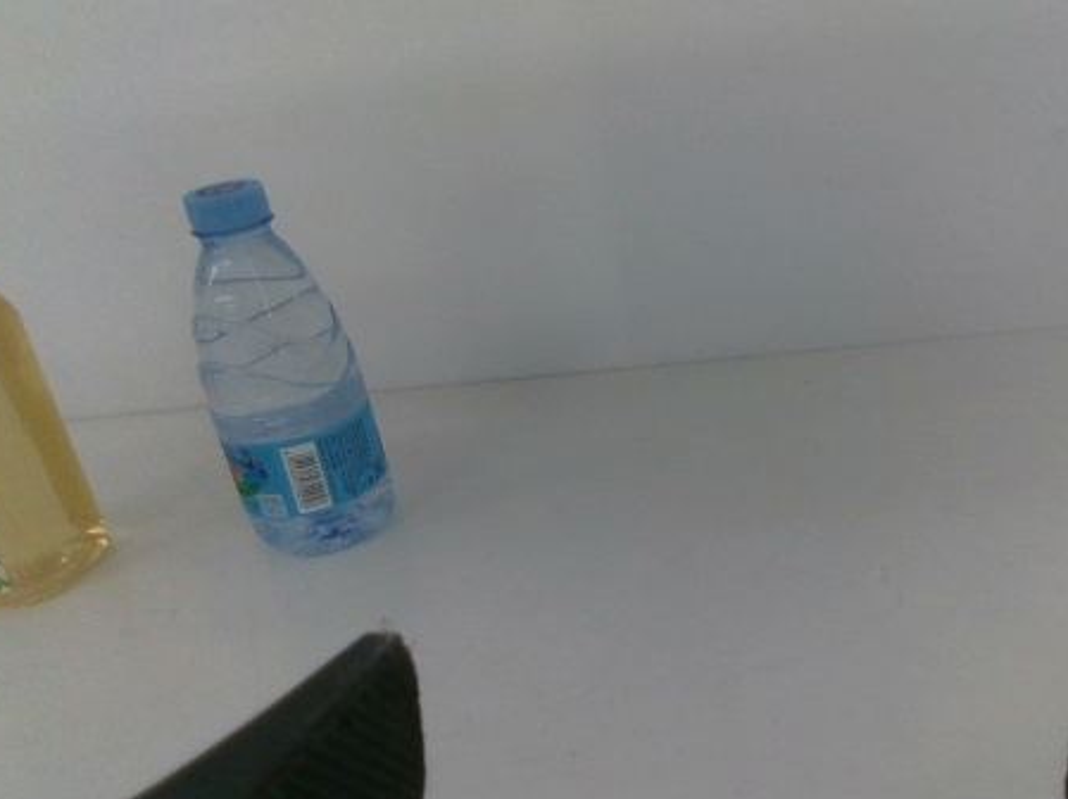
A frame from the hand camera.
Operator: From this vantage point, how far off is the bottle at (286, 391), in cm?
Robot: Around 46.3 cm
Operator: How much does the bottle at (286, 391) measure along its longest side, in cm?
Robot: Around 16.7 cm
